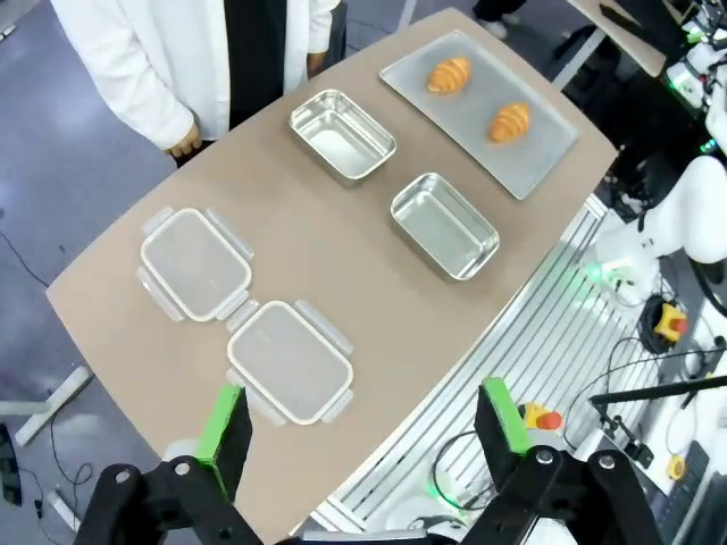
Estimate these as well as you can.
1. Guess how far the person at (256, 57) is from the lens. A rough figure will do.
~68 cm.
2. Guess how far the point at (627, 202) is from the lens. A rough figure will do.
~175 cm.
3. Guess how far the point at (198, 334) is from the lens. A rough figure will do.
~63 cm.
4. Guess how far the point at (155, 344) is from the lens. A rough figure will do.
~61 cm.
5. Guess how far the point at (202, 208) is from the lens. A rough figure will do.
~68 cm.
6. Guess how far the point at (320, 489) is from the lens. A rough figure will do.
~59 cm.
